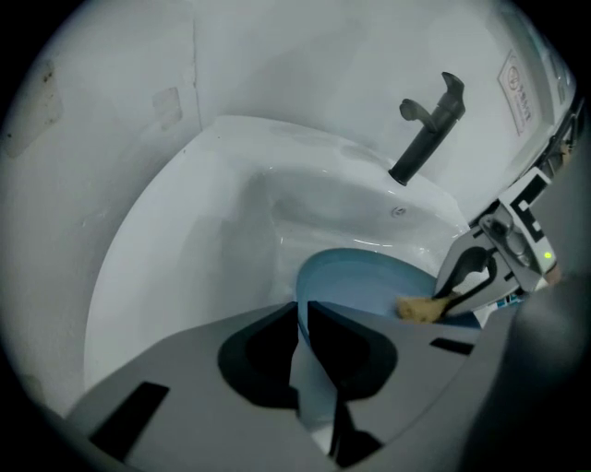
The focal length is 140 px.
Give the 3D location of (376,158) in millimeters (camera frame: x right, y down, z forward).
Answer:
(156, -152, 233)

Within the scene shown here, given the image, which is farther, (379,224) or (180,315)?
(379,224)

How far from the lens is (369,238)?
264mm

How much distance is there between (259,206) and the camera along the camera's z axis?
0.163 m

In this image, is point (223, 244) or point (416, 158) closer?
point (223, 244)

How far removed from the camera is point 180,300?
0.072 m

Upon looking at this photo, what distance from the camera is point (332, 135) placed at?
226mm

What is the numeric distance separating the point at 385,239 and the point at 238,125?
34.7 cm

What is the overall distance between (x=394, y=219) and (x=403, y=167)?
0.325 feet

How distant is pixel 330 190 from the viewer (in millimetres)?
195

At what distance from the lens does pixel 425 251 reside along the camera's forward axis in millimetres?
293

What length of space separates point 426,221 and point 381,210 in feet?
0.421

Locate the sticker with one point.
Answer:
(518, 85)

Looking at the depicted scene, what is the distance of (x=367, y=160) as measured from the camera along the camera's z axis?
217 mm

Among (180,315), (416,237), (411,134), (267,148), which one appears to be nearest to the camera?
(180,315)

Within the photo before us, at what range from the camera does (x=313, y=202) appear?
20.8cm

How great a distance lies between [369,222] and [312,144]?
168 mm

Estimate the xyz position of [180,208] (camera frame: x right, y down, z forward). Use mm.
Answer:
(-99, -22, 98)
